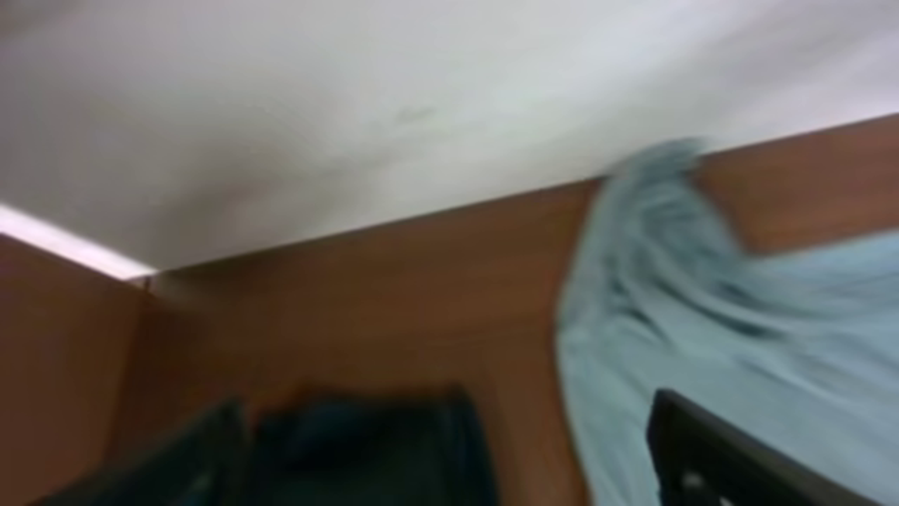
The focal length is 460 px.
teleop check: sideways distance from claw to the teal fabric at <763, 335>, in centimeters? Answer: 28.1 centimeters to the right.
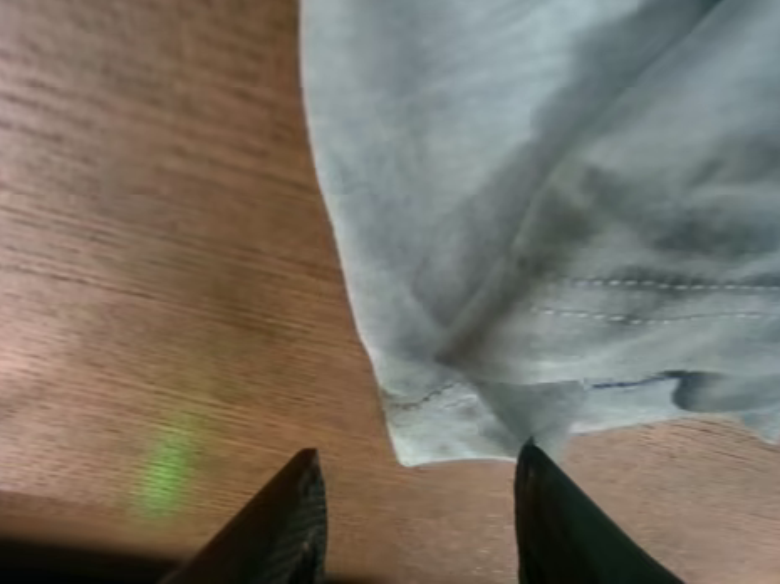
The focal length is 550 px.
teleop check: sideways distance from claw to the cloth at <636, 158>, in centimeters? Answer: 2.8 centimeters to the right.
